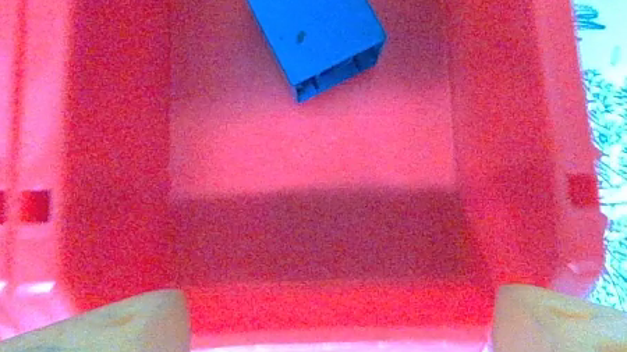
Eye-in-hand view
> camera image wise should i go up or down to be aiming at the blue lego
up
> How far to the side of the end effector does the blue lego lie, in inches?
0.3 in left
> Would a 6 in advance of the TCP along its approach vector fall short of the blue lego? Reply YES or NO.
NO
